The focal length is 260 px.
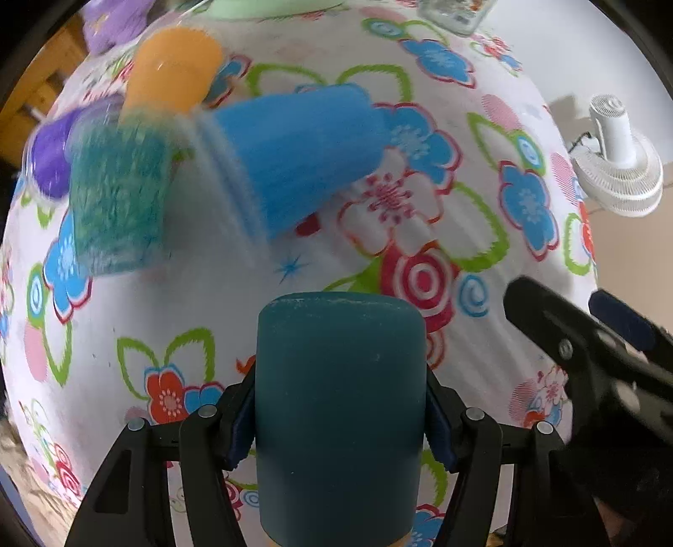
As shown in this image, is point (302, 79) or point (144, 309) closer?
point (144, 309)

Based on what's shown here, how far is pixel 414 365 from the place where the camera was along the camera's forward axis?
0.081 m

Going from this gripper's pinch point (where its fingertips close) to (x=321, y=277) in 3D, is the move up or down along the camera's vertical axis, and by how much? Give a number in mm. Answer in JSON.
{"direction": "up", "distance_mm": 43}

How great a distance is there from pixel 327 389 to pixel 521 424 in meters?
0.186

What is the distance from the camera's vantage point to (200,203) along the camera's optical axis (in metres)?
0.131

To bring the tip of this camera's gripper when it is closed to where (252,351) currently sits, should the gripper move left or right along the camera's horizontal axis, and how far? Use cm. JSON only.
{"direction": "left", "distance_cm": 4.6}

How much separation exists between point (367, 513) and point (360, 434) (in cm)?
3.3

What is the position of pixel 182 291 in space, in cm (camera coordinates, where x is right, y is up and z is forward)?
(-8.8, 0.1, 12.7)

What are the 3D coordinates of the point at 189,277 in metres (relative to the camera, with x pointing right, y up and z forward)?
(-0.084, 0.009, 0.128)

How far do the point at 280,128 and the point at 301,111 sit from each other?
0.014 m

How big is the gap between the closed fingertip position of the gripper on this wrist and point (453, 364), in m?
0.072

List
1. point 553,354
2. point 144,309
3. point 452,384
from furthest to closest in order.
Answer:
point 452,384 > point 144,309 > point 553,354

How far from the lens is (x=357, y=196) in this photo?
0.466 feet

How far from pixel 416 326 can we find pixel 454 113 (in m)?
0.187

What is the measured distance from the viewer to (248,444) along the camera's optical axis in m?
0.076

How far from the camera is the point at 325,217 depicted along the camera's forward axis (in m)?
0.139

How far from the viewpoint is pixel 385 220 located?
0.470 feet

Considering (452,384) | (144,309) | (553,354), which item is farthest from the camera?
(452,384)

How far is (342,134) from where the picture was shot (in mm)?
87

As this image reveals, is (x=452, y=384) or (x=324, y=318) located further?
(x=452, y=384)

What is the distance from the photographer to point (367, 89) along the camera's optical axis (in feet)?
0.489

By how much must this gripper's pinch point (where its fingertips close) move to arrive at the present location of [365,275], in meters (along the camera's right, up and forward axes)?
(0.015, 0.044, 0.009)

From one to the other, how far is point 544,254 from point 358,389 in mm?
193

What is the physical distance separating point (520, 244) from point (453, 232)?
6.4cm

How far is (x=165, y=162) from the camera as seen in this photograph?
9.6 centimetres

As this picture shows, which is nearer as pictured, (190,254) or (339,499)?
(339,499)

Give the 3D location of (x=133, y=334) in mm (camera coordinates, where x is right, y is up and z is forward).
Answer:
(-127, -25, 121)
